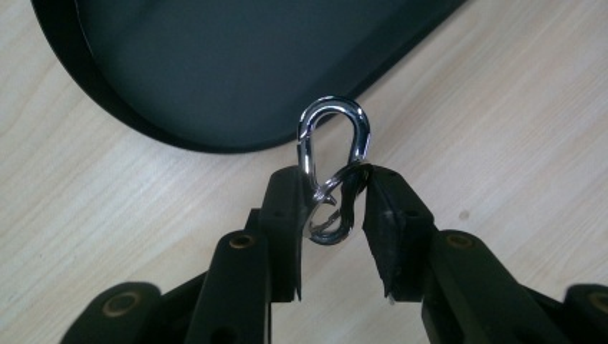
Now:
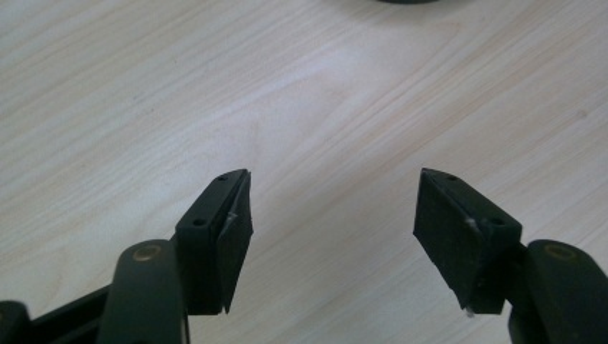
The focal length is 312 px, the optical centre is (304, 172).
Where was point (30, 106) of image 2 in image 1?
out of view
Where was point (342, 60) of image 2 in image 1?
[210, 217]
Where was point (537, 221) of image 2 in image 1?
hidden
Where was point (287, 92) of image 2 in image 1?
[162, 259]
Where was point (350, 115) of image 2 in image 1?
hidden
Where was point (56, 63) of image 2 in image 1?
out of view
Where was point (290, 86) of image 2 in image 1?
[164, 253]
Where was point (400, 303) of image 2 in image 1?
out of view
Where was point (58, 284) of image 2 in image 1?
out of view
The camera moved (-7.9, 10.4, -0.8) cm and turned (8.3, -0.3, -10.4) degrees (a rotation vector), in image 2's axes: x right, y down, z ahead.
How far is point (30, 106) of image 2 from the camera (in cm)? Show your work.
Same point in image 1: out of view, so can't triangulate
Depth by eye ≈ 16.4 cm
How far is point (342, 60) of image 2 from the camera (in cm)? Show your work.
Same point in image 1: (210, 217)
Lens distortion: small
With the camera's turn undone = (210, 217) rotated by (-8.3, 0.3, 10.4) degrees = (198, 246)
Disparity in y = 246 − 60 = 186 px
Pixels from centre = 246 − 172 = 74 px
Depth = (focal length × move down − pixels from centre × move ahead) ÷ disparity = (312 × 10.4 − 74 × (-0.8)) ÷ 186 = (3244.8 − (-59.2)) ÷ 186 = 3304 ÷ 186 = 17.8 cm
